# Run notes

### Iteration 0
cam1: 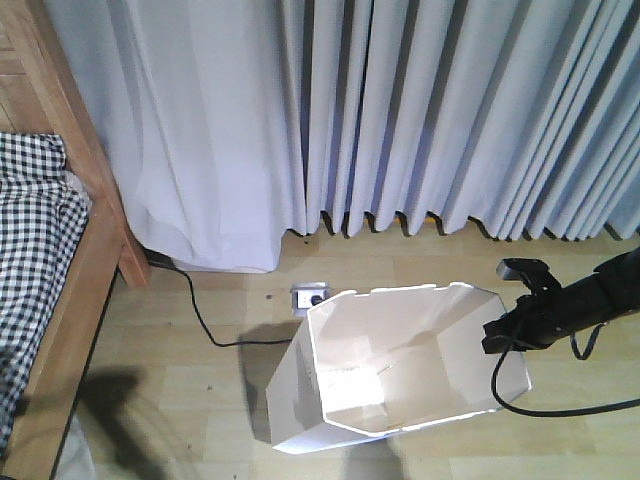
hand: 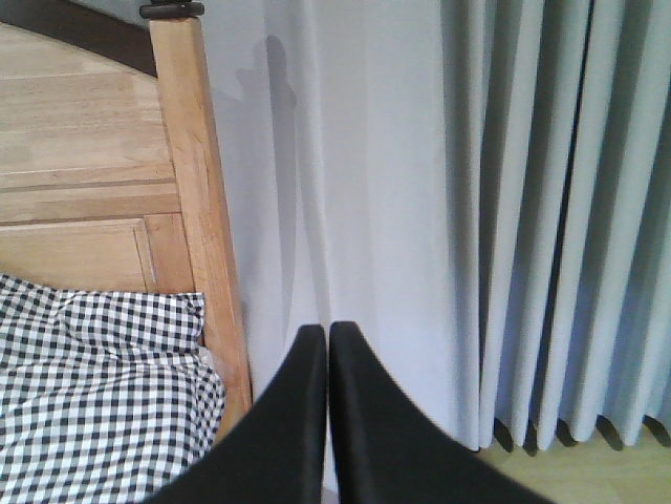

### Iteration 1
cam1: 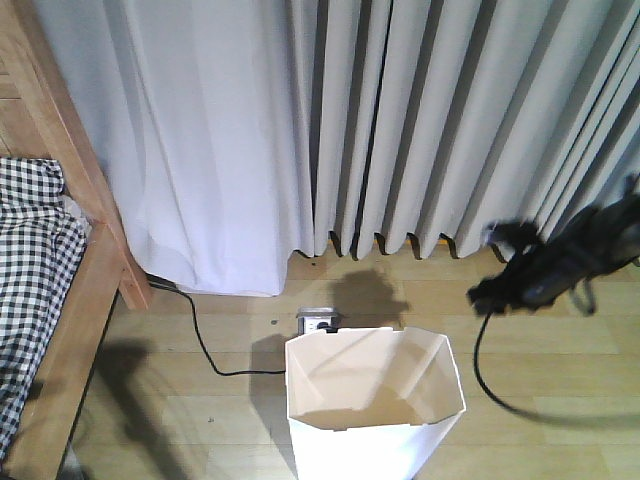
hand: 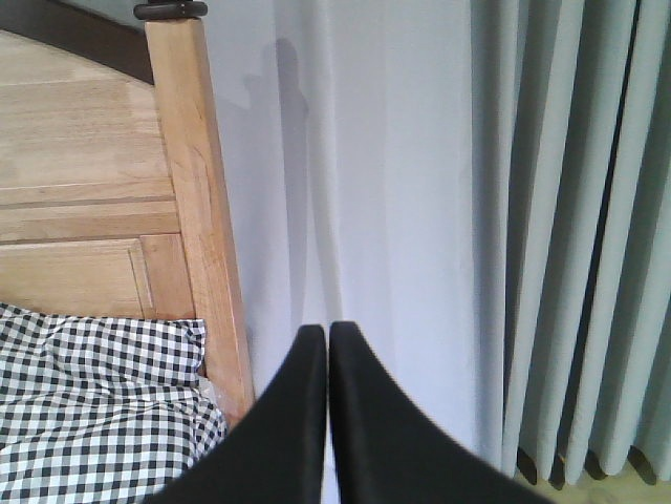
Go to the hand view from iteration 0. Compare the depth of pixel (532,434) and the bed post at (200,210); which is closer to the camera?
The bed post at (200,210) sits closer.
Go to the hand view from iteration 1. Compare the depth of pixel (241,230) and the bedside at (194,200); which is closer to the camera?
The bedside at (194,200) is nearer the lens.
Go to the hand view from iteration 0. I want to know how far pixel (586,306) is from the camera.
45.3 inches.
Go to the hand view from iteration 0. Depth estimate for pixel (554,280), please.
Roughly 43.3 inches from the viewpoint.
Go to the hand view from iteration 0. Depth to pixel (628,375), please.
It's about 47.7 inches away.
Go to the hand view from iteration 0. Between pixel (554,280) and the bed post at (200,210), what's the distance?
Roughly 29.2 inches.
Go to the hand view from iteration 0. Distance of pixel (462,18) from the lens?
Maybe 36.0 inches.
